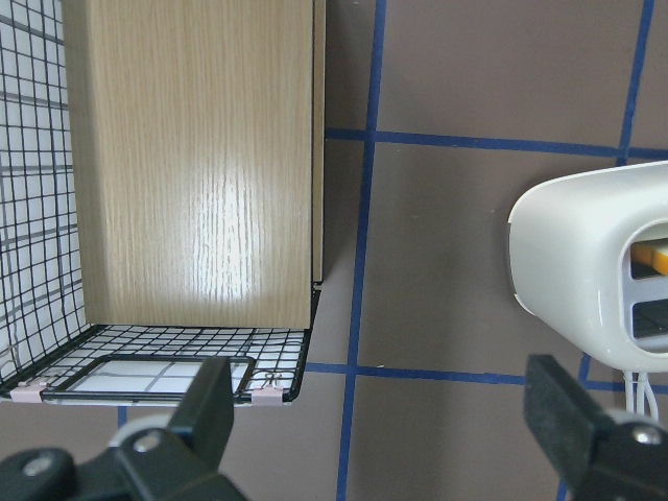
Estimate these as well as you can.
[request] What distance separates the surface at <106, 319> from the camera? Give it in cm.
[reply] 44.7 centimeters or so.
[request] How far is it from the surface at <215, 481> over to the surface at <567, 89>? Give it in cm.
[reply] About 48.2 centimeters, straight-line.
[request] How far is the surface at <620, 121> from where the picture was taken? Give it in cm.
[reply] It's roughly 46.0 centimeters from the lens.
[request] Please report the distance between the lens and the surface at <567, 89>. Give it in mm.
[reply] Close to 457 millimeters.
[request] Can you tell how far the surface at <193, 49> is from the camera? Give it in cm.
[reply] Estimated at 41.1 centimeters.
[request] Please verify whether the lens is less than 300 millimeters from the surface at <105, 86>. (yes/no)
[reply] no
